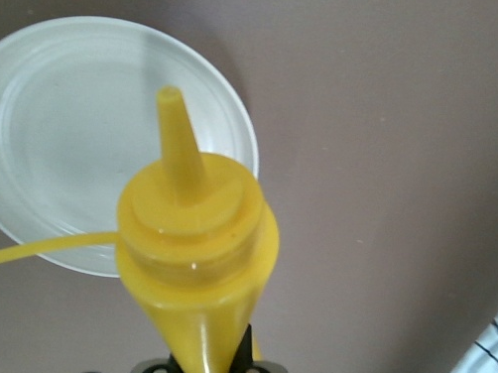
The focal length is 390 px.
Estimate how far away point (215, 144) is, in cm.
28.3
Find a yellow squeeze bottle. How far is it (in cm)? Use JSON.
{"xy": [197, 245], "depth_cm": 8.4}
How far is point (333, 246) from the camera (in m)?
0.361
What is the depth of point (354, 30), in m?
0.259
